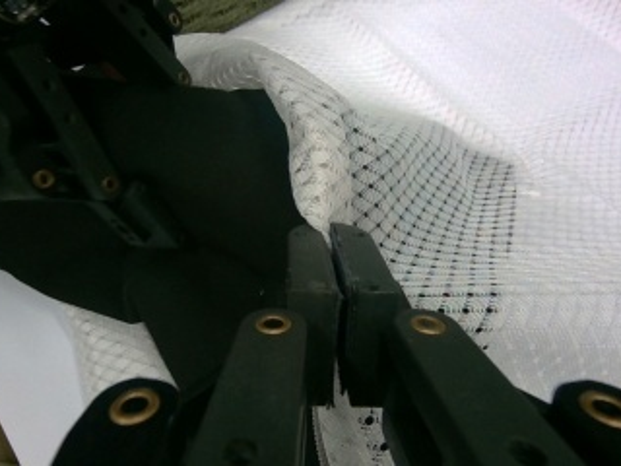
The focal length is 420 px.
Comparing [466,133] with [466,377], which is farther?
[466,133]

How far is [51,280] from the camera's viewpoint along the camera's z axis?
192mm

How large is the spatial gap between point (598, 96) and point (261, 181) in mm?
259

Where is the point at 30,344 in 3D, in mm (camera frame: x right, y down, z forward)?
(-140, 56, 203)

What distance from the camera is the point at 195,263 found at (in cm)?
17.7

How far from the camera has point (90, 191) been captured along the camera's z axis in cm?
14.1

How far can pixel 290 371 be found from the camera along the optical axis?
6.1 centimetres

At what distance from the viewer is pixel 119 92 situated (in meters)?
0.156

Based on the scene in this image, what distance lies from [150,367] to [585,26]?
1.210 feet

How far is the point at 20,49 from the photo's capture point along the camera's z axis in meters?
0.113

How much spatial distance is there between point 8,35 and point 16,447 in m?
0.176

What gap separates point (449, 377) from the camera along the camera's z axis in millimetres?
60

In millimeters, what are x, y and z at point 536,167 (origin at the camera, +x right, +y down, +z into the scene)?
(138, -40, 265)

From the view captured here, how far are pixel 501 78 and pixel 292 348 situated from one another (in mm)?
287

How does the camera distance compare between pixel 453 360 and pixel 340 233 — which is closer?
pixel 453 360

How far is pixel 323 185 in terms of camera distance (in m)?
0.131

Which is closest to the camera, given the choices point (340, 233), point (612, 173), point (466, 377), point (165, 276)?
point (466, 377)
